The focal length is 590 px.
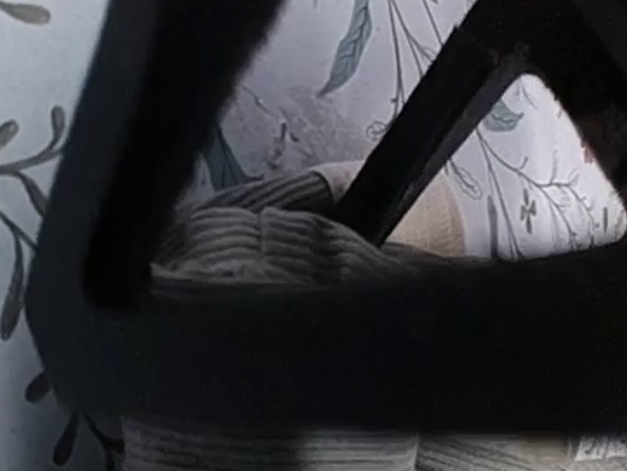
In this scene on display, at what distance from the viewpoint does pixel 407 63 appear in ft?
0.486

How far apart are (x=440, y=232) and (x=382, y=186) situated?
0.047 meters

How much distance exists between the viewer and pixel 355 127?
131 millimetres

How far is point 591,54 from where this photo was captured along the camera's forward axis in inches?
3.43

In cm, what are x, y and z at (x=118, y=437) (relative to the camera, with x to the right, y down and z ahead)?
(-3.1, 3.2, 8.7)

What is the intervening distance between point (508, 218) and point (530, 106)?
4.9cm

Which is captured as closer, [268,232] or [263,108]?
[268,232]

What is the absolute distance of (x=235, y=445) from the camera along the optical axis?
0.219ft

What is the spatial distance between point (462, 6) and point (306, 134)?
8.9 cm

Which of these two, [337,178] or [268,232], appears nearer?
[268,232]

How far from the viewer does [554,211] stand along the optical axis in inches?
8.44

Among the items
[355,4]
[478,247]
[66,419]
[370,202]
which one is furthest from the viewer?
[478,247]

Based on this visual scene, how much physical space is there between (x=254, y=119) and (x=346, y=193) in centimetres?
2.2

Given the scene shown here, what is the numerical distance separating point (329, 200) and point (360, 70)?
1.64 inches

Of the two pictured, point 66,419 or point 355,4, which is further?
point 355,4

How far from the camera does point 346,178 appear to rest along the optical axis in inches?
4.61

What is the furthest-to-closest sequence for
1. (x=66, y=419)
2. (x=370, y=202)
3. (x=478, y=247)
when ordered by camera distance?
(x=478, y=247) → (x=370, y=202) → (x=66, y=419)

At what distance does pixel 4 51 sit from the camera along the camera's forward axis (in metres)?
0.076

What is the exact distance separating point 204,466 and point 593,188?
237 millimetres

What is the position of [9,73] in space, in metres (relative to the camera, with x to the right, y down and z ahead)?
(-0.044, -0.024, 0.077)

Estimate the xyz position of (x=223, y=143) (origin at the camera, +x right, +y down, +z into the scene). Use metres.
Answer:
(-0.016, -0.017, 0.105)

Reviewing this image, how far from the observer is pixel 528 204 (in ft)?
0.643

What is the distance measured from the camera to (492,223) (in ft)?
0.576
